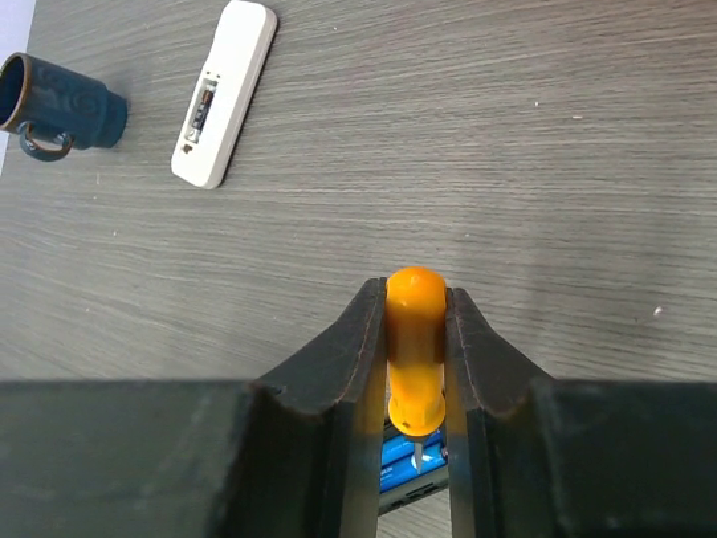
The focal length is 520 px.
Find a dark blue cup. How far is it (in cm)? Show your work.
Location: (55, 105)
Endpoints: (39, 159), (72, 71)
Size in the image = sqrt((72 - 39)^2 + (159 - 71)^2) = 94 px
Physical size: about 7.8 cm
Depth = focal length * physical size / size in the image = 520 * 7.8 / 94 = 43.1 cm
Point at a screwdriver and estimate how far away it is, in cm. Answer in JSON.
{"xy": [416, 300], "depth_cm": 12.8}
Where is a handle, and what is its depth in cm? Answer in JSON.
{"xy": [31, 147], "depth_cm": 39.7}
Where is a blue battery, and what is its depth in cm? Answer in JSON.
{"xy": [399, 472], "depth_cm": 25.0}
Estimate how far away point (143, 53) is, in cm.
45.5
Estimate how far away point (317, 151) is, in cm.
31.9
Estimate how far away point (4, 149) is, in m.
0.61
